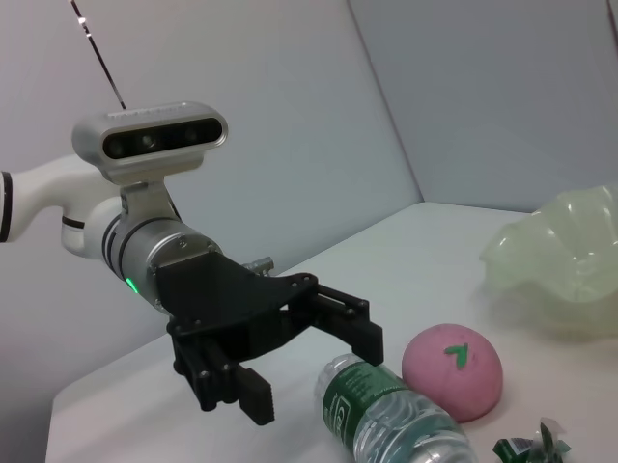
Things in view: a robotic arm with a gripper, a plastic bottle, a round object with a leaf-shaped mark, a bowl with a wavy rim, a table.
Estimate the distance between the camera and the peach at (453,372). I need it in centimetres. No need to be exact. Use a full sentence.
The distance between the lens and the peach at (453,372) is 39 cm.
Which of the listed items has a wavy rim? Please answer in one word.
Bowl
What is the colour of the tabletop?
White
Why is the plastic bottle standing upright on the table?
The plastic bottle is not standing upright; it is lying on its side.
Work out how far the fruit plate at (561,260) is from the camera's viewpoint. I need it in centimetres. No need to be exact. Use a full sentence.
The fruit plate at (561,260) lies at roughly 54 cm from the camera.
Guess how far point (387,137) is from the lens. I need it in centimetres. No need to be exact. Use a full sentence.
Measured from the camera, point (387,137) is 92 cm away.
